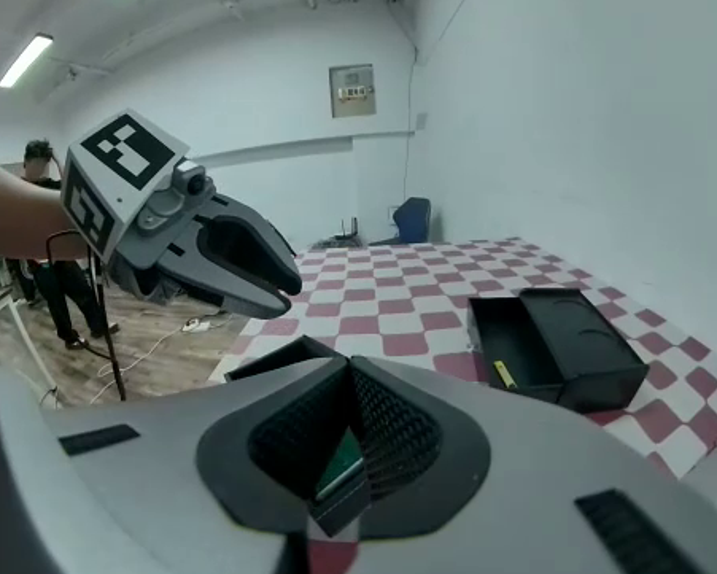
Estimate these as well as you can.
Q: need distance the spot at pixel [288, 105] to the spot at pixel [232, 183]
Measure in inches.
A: approx 44.4 inches
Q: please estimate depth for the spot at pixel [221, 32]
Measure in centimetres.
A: 156.1 centimetres, roughly.
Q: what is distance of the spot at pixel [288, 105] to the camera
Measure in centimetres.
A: 205.1 centimetres, roughly.
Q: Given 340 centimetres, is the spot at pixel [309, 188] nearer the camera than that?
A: Yes
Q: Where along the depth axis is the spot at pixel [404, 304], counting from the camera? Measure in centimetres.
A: Its depth is about 60.3 centimetres.
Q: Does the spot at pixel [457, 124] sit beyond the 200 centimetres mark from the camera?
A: No
